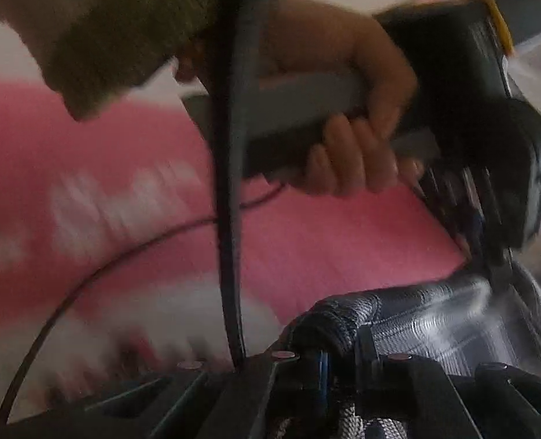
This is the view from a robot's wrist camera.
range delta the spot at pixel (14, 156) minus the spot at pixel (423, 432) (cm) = 22
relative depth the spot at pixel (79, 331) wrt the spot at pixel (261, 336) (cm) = -5
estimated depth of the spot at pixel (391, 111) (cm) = 18
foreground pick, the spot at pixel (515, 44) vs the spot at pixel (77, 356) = spot at pixel (515, 44)
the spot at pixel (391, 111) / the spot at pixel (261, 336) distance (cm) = 15
